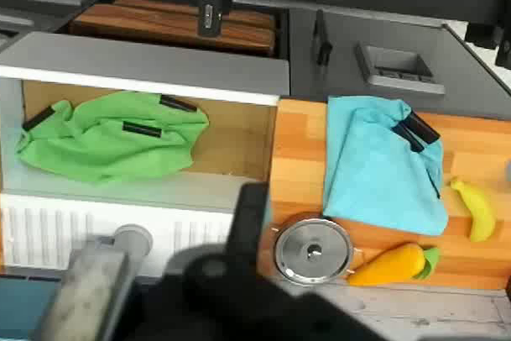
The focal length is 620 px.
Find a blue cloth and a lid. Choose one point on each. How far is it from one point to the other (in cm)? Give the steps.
Blue cloth: pixel (379, 191), depth ≈ 75.8 cm
Lid: pixel (312, 250), depth ≈ 79.0 cm
Gap across the image ≈ 11.5 cm
Depth gap = 79.0 − 75.8 = 3.2 cm
Total distance = √(gap across the image² + depth gap²) = √(11.5² + 3.2²) = 11.9 cm
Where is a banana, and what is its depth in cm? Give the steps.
Pixel: (476, 200)
Edges: (465, 182), (486, 238)
Span in pixels = √((486 − 465)² + (238 − 182)²) = 60 px
Physical span ≈ 7.8 cm
Distance = focal length × physical span / span in pixels = 620 × 7.8 / 60 = 80.6 cm
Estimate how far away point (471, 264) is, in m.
0.831
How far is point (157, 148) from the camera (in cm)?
79.6
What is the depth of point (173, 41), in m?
0.920
